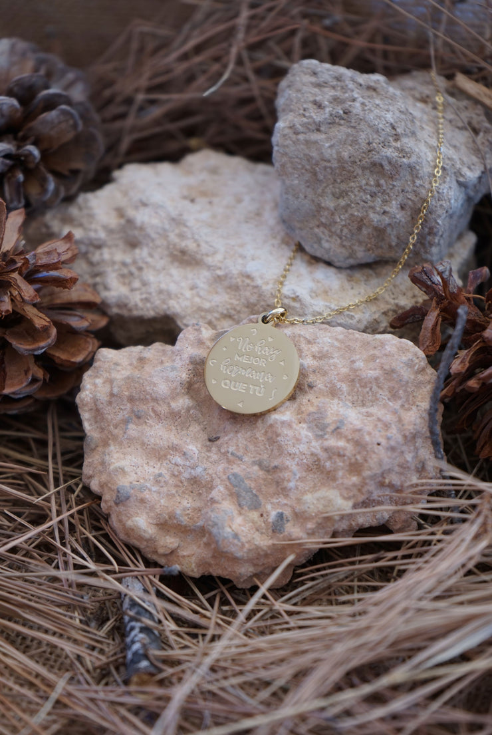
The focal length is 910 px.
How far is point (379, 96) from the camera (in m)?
0.222
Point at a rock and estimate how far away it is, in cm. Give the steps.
Pixel: (209, 250)
Edge pixels: (36, 221), (455, 268)
Apparent size = √((455 - 36)² + (268 - 221)²) = 422 px
Real size ≈ 11.0 cm
Depth = focal length · real size / apparent size = 910 · 11.0 / 422 = 23.7 cm
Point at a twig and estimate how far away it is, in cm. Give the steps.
Pixel: (442, 377)
Edge pixels: (436, 457), (463, 303)
Apparent size = √((463 - 436)² + (457 - 303)²) = 156 px
Real size ≈ 3.2 cm
Depth = focal length · real size / apparent size = 910 · 3.2 / 156 = 18.7 cm
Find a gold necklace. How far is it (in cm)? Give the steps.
Pixel: (268, 351)
Edge pixels: (222, 404), (442, 96)
Apparent size = √((442 - 222)² + (404 - 96)²) = 379 px
Real size ≈ 8.5 cm
Depth = focal length · real size / apparent size = 910 · 8.5 / 379 = 20.4 cm
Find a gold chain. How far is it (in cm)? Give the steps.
Pixel: (405, 252)
Edge pixels: (308, 322), (442, 96)
Apparent size = √((442 - 308)² + (322 - 96)²) = 263 px
Real size ≈ 6.3 cm
Depth = focal length · real size / apparent size = 910 · 6.3 / 263 = 21.8 cm
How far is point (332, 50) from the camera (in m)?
0.269
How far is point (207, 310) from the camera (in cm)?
22.6
